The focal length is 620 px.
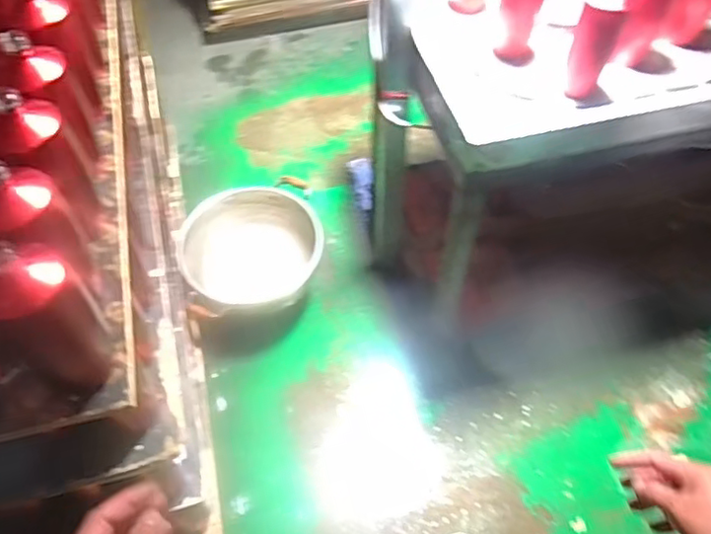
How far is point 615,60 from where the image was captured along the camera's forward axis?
105.0 cm

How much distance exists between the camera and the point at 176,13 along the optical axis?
2320 millimetres

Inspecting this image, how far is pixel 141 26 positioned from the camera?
2.165 metres

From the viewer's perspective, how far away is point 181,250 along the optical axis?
4.966ft

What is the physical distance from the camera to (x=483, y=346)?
1.524 meters

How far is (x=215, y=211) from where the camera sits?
1539mm

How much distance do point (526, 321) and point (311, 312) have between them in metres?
0.530

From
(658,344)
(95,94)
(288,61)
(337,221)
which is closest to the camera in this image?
(95,94)

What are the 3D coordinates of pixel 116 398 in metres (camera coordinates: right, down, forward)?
(-0.255, 0.139, 0.661)

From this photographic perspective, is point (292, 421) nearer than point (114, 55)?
No

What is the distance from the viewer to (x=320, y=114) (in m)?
1.946

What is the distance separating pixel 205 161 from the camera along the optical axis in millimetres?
1884

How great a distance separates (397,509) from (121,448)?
0.680 metres

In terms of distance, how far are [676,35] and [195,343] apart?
45.68 inches

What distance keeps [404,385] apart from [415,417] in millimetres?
77

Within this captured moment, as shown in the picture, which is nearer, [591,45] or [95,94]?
[95,94]

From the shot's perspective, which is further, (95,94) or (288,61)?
(288,61)

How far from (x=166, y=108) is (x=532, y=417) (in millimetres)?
1340

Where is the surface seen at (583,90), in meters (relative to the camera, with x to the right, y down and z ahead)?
(0.365, -0.284, 1.004)

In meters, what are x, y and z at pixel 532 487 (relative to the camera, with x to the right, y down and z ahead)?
(0.372, 0.465, 1.346)

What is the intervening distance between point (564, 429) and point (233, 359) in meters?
0.781

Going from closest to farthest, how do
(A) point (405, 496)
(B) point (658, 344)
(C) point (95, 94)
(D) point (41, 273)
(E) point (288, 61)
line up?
1. (D) point (41, 273)
2. (C) point (95, 94)
3. (A) point (405, 496)
4. (B) point (658, 344)
5. (E) point (288, 61)

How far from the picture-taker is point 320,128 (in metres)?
1.944
